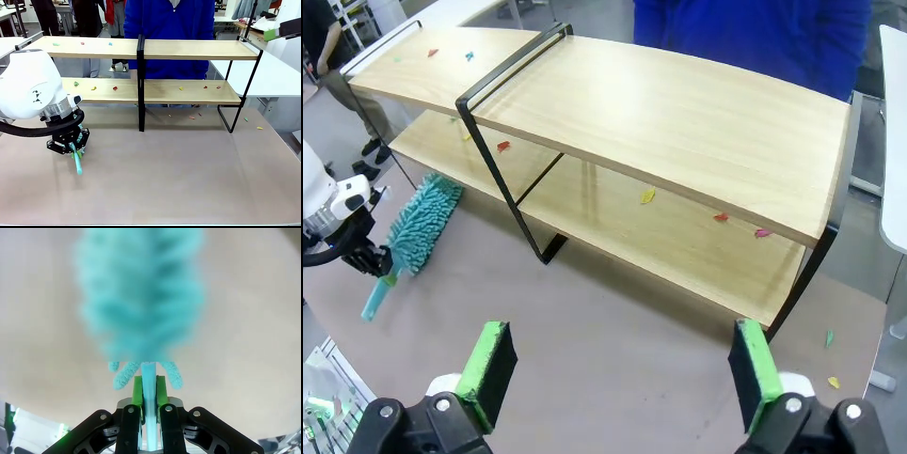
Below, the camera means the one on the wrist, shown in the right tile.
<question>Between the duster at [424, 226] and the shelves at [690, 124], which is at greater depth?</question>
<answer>duster</answer>
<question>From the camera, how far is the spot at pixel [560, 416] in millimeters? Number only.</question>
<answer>534</answer>
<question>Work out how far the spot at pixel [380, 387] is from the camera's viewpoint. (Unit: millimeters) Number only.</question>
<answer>593</answer>
